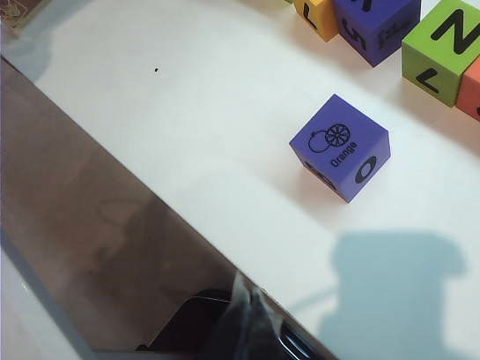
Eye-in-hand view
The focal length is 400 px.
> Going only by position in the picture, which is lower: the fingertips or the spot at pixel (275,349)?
The spot at pixel (275,349).
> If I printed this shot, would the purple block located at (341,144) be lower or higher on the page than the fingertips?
Higher.
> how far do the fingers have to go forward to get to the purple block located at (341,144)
About 18.4 centimetres.
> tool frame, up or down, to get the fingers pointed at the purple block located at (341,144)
Down.
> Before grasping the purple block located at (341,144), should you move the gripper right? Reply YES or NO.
YES
